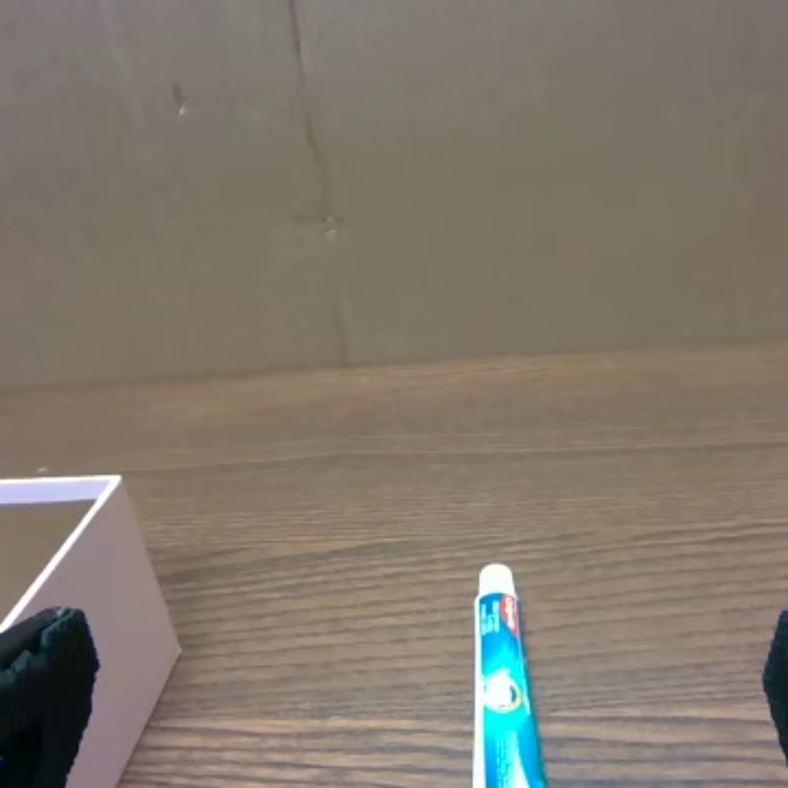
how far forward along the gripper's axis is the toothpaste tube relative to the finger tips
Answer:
12.2cm
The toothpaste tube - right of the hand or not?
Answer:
yes
